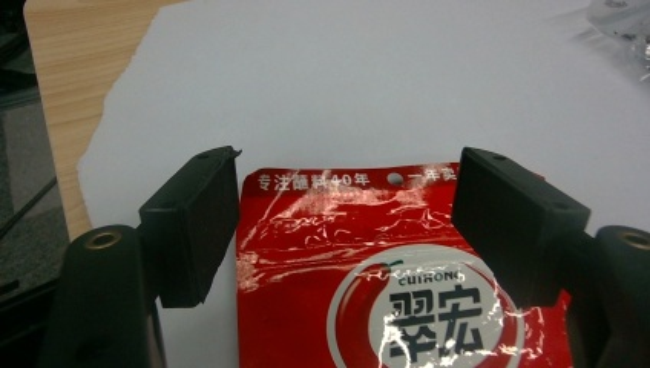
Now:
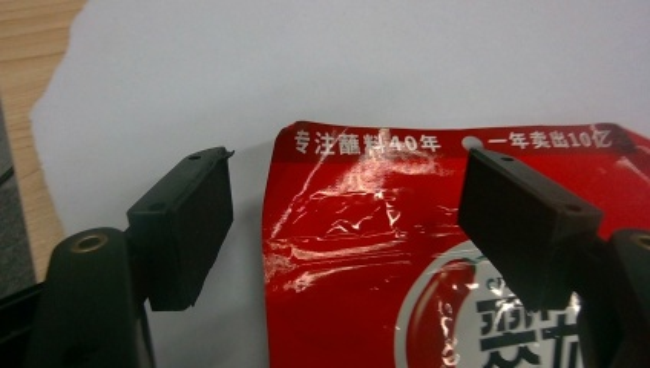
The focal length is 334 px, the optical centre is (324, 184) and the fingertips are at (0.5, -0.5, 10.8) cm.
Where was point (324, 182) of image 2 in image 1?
[281, 210]
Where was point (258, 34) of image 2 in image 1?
[240, 100]
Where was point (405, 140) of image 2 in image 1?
[342, 177]
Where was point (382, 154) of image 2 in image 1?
[325, 188]
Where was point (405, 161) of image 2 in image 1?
[342, 193]
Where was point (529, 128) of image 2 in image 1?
[440, 165]
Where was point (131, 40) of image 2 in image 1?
[148, 107]
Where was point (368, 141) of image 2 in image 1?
[314, 179]
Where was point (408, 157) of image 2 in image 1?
[344, 190]
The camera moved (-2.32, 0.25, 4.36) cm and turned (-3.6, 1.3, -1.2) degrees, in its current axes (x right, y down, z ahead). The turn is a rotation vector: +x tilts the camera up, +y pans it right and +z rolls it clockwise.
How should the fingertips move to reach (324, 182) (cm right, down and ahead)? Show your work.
Same point in image 1: (281, 210)
Lens distortion: small
With the camera's turn undone = (281, 210) rotated by (3.6, -1.3, 1.2) degrees = (273, 188)
Shift in x = 273 − 324 = -51 px
Pixels from centre = 273 − 324 = -51 px
Depth = (focal length × move right − pixels from centre × move ahead) / shift = (334 × (-2.32) − (-51) × 4.36) / (-51) = (-774.88 − (-222.36)) / (-51) = -552.52 / (-51) = 10.8 cm
Right of the camera = (x − centre x) × depth / focal length = (324 − 324) × 10.8 / 334 = 0.0 cm
Down from the camera = (y − centre y) × depth / focal length = (182 − 184) × 10.8 / 334 = -0.1 cm
Offset = (right, down, depth) − fingertips = (0.0, -0.1, 10.8) − (0.5, -0.5, 10.8) = (-0.5, 0.4, 0.0) cm
Between the fingers? yes
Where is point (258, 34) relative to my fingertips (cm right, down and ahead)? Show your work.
Same point in image 1: (240, 100)
Lens distortion: small
With the camera's turn undone = (240, 100) rotated by (3.6, -1.3, 1.2) degrees = (232, 75)
Shift in y = 75 − 34 = 41 px
Pixels from centre = 75 − 184 = -109 px
Depth = (focal length × move down − pixels from centre × move ahead) / shift = (334 × 0.25 − (-109) × 4.36) / 41 = (83.5 − (-475.24)) / 41 = 558.74 / 41 = 13.6 cm
Right of the camera = (x − centre x) × depth / focal length = (258 − 324) × 13.6 / 334 = -2.7 cm
Down from the camera = (y − centre y) × depth / focal length = (34 − 184) × 13.6 / 334 = -6.1 cm
Offset = (right, down, depth) − fingertips = (-2.7, -6.1, 13.6) − (0.5, -0.5, 10.8) = (-3.2, -5.6, 2.8) cm
Between the fingers? no
